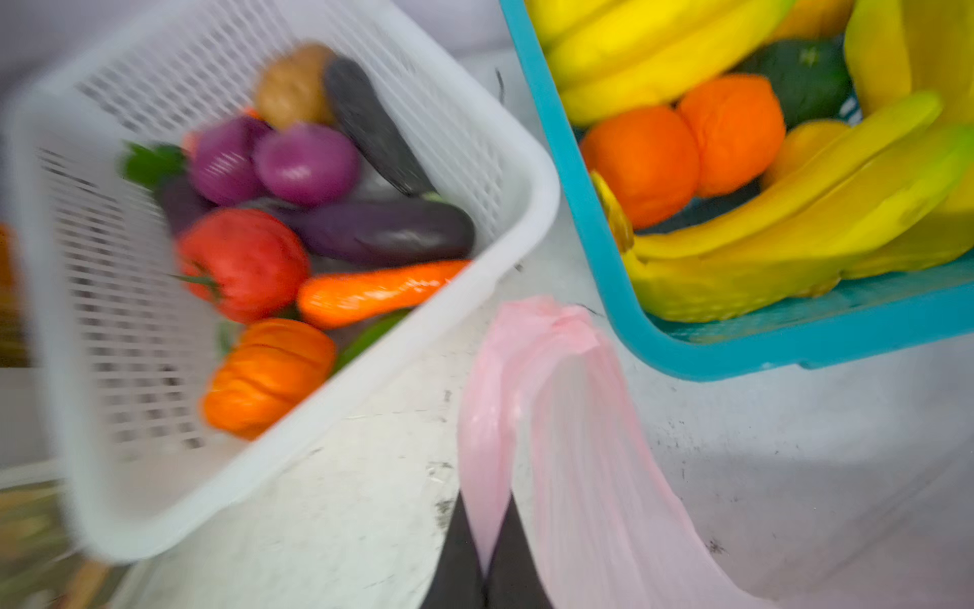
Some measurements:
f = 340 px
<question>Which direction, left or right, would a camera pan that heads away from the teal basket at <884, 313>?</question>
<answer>Left</answer>
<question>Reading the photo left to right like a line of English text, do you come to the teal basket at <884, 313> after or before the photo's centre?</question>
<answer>After</answer>
